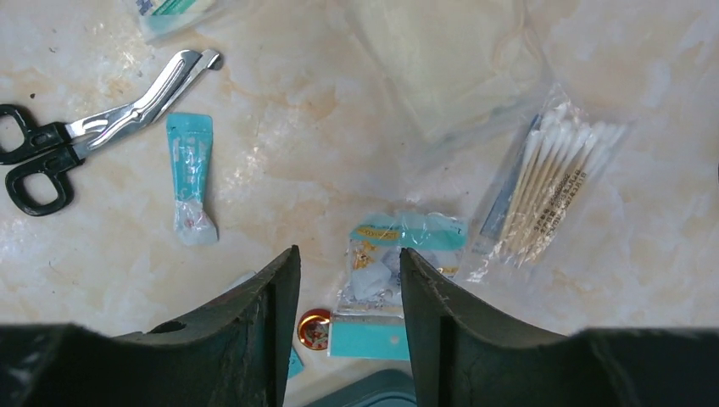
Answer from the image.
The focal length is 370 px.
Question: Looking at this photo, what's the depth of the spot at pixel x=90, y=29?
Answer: 194 millimetres.

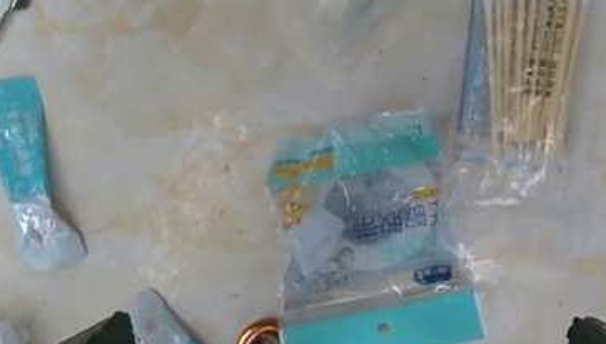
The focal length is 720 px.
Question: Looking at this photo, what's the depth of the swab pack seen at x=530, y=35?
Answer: 270 millimetres.

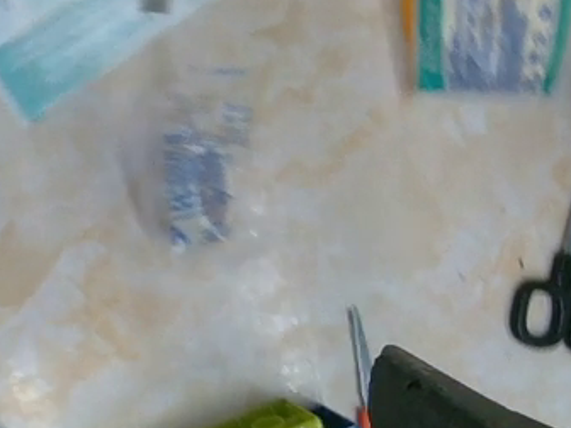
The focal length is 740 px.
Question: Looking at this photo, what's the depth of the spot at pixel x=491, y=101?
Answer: 359 millimetres.

